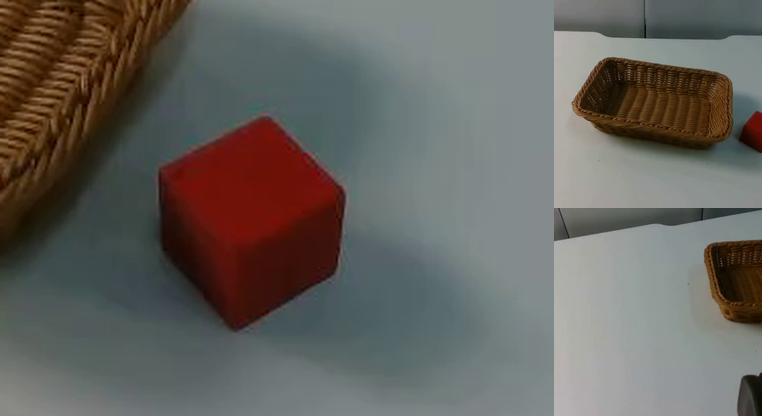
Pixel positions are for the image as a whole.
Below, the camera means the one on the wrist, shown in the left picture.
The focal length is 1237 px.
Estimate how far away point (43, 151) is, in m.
0.450
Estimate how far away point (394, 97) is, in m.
0.553
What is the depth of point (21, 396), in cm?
44.8
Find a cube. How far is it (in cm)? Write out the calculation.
Position in the image: (251, 217)
Opposite edges: (208, 143), (297, 294)
Apparent span = √((297 − 208)² + (294 − 143)²) = 175 px
Physical span ≈ 6.7 cm
Distance = focal length × physical span / apparent span = 1237 × 6.7 / 175 = 47.4 cm
